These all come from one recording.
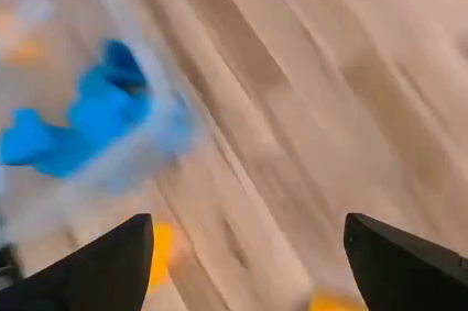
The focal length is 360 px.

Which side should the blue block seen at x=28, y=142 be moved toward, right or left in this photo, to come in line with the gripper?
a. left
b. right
b. right
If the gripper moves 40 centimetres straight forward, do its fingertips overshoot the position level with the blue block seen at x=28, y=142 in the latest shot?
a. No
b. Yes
b. Yes
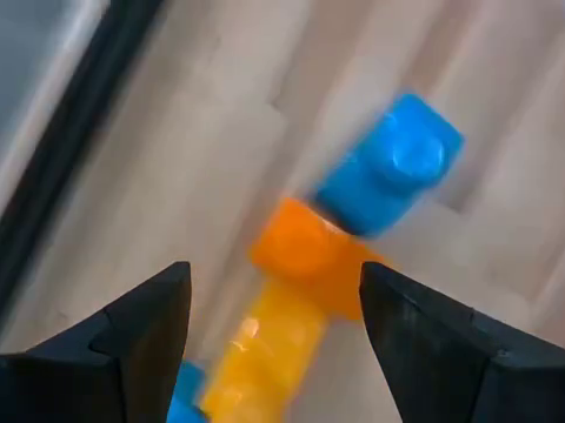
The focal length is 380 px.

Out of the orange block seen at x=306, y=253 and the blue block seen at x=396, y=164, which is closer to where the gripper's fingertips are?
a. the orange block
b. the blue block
a. the orange block
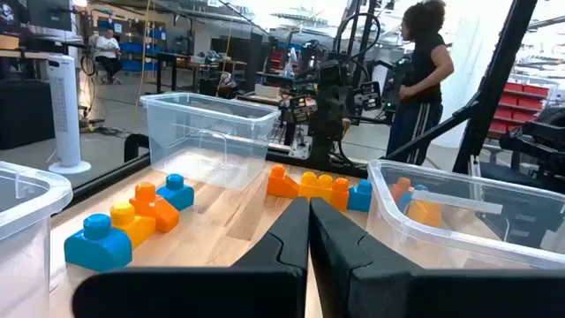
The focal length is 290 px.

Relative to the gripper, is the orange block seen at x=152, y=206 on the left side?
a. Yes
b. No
a. Yes
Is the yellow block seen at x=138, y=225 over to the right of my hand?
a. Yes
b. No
b. No
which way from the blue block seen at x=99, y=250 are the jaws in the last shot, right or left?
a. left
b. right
b. right
